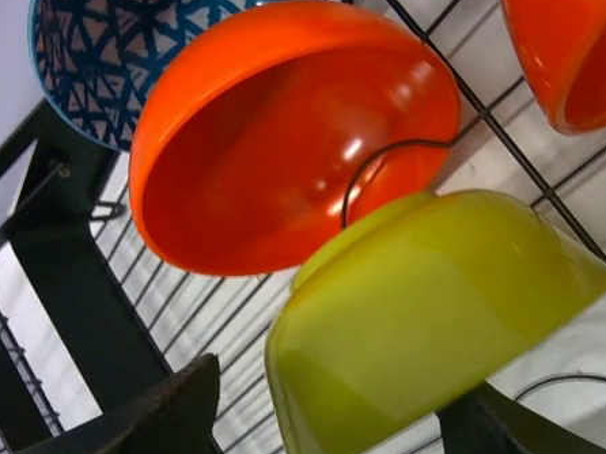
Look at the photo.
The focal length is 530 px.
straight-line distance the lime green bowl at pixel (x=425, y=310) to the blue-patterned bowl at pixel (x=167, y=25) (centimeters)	17.5
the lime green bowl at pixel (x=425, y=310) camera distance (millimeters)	116
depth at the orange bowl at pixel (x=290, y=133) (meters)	0.192
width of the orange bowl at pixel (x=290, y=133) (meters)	0.094
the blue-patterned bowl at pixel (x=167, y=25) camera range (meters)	0.213
